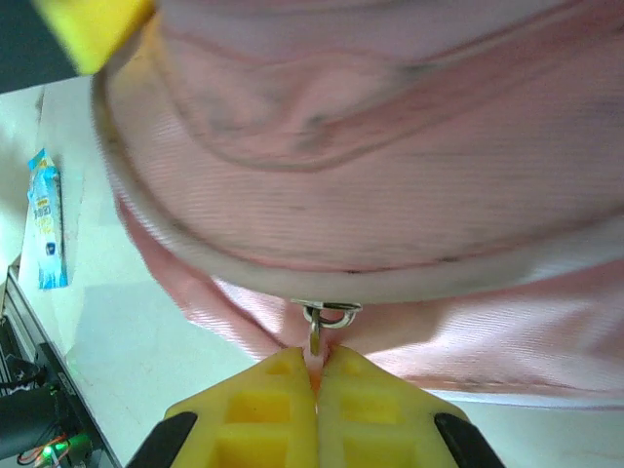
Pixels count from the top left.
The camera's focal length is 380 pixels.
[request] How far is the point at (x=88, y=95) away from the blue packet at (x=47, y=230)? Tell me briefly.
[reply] Close to 172 mm.
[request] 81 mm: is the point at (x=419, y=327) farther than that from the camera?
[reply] yes
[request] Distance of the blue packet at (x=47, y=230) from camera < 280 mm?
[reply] no
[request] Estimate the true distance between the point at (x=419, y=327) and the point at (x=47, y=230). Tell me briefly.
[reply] Roughly 493 mm in a straight line.
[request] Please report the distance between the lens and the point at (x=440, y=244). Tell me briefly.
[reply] Close to 66 mm.
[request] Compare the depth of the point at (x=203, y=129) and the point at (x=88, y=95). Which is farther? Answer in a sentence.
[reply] The point at (x=88, y=95), it's more distant.
